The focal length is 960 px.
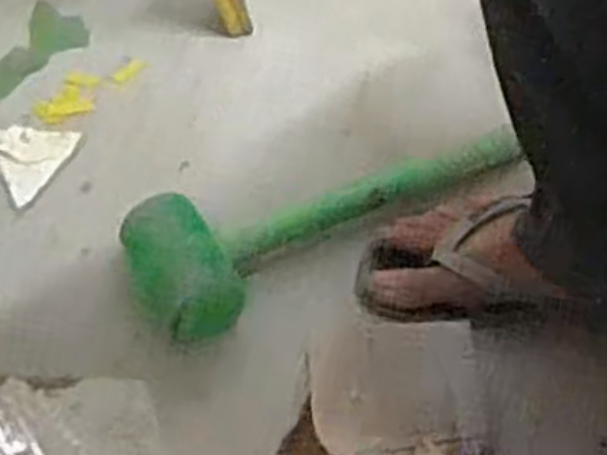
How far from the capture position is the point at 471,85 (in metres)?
0.87

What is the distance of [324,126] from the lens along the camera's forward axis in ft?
2.74

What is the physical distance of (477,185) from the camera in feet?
2.48

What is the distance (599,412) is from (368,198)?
0.23 m

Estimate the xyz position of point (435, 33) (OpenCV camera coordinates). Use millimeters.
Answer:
(129, -187, 929)

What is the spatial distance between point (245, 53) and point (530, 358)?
39.9cm

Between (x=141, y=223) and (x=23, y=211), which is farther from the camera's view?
(x=23, y=211)

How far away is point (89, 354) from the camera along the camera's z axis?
0.70m

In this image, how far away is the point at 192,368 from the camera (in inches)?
27.29

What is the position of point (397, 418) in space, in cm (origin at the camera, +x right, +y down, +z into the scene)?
(5.6, 11.3, 56.5)

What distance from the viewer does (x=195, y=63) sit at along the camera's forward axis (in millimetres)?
885

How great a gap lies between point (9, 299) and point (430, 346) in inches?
12.66

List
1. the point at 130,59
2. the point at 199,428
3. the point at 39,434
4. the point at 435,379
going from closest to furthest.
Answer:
the point at 39,434, the point at 435,379, the point at 199,428, the point at 130,59

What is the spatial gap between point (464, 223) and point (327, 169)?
0.15 m

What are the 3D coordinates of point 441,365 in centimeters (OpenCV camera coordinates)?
(8.7, 8.6, 59.5)

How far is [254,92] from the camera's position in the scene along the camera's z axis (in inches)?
34.03

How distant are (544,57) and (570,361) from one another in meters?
0.24

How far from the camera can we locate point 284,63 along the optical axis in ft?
2.93

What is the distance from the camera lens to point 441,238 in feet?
2.32

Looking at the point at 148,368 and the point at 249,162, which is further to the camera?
the point at 249,162

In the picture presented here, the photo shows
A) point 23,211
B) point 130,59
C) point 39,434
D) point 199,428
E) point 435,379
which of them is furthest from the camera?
point 130,59

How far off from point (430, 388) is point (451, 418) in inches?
0.87
